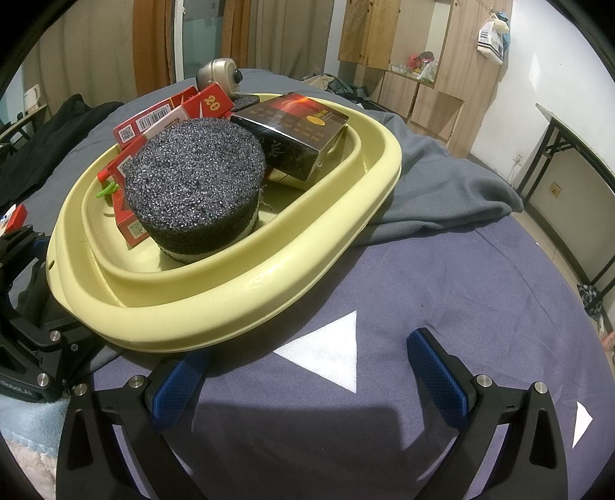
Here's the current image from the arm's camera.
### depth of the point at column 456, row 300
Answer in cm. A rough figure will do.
Around 13 centimeters

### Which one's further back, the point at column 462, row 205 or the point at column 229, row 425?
The point at column 462, row 205

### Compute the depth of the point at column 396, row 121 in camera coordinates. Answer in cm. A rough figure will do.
Around 26 centimeters

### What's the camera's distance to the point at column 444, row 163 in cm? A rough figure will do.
Around 20 centimeters

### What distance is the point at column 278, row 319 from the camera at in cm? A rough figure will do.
Around 12 centimeters

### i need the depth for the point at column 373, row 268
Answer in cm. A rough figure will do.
Around 15 centimeters

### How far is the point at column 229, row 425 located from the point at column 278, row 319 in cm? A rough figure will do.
Around 6 centimeters

